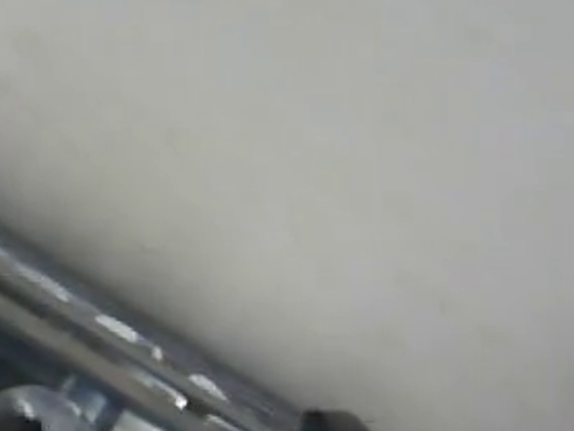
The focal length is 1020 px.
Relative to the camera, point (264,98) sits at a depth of 0.25 metres.
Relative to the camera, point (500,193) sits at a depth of 0.27 metres.
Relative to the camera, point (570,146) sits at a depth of 0.27 metres.
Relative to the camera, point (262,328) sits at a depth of 0.26 metres.
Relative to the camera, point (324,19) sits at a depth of 0.25 metres.
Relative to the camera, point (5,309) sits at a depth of 0.16 metres.
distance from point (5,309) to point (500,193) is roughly 0.15 metres
